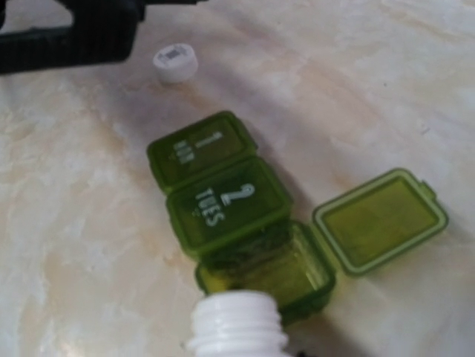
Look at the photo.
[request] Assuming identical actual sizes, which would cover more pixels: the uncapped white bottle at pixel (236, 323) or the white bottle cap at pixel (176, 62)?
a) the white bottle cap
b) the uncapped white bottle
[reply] b
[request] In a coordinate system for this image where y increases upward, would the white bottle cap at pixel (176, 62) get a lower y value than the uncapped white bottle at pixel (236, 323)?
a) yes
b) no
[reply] b
